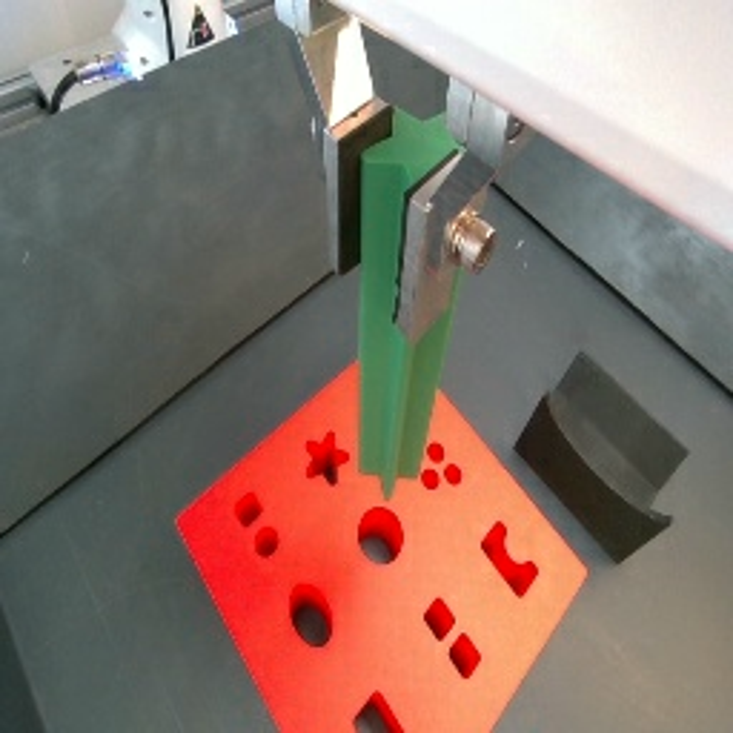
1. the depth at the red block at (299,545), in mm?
About 343 mm.
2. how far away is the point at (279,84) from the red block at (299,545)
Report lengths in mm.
I get 354 mm.
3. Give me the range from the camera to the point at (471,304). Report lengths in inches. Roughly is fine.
Roughly 21 in from the viewpoint.
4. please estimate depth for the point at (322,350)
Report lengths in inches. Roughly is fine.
Roughly 19 in from the viewpoint.
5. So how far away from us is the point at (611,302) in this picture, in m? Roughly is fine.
The depth is 0.55 m.
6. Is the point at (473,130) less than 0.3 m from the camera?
Yes
